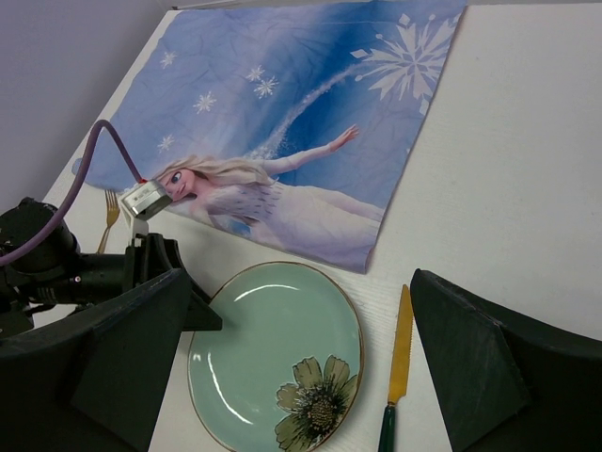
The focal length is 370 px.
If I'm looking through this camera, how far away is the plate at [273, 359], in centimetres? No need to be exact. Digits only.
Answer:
40
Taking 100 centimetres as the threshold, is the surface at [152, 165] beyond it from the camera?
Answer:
No
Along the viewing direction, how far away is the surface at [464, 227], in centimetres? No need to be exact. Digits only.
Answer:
38
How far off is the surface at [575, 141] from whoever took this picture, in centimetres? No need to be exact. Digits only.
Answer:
37
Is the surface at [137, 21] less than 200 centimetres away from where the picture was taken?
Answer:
Yes
